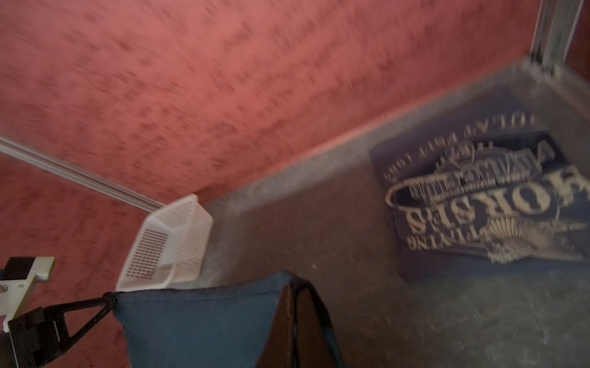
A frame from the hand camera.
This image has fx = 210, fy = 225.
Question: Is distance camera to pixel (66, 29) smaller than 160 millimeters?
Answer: no

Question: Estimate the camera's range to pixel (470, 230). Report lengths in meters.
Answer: 0.28 meters

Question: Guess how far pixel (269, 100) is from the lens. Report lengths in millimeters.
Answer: 480 millimeters

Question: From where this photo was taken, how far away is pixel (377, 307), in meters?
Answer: 0.33 meters

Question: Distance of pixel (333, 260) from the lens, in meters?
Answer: 0.41 meters

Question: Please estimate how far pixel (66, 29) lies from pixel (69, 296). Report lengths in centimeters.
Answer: 68 centimeters

